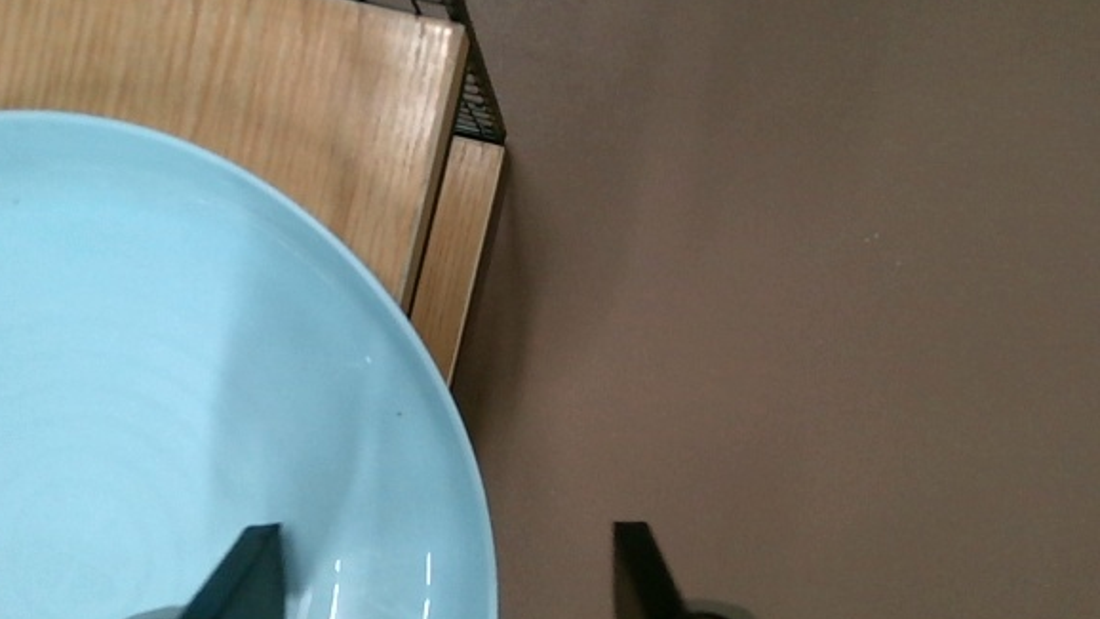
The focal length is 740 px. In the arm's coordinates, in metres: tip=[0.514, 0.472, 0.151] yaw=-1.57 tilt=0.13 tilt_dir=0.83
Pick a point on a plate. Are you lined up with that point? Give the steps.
Plate: at (141, 364)
Spot straight below the gripper: (447, 549)
Error right in the picture: about -0.059 m
Error up in the picture: about 0.044 m
Picture right, in the arm's axes = (cos(yaw), sin(yaw)) = (cos(-1.57), sin(-1.57)) = (0.001, -1.000)
Picture up, in the arm's axes = (-sin(yaw), cos(yaw)) = (1.000, 0.001)
Move = error right * picture right + error up * picture up = -0.059 * (0.001, -1.000) + 0.044 * (1.000, 0.001) = (0.044, 0.059) m
Goal = tip + move = (0.514, 0.472) + (0.044, 0.059) = (0.558, 0.531) m
Distance to move = sqrt(0.044^2 + 0.059^2) = 0.074 m
Lined up (within 0.02 m)? 0.074 >= 0.02, so no
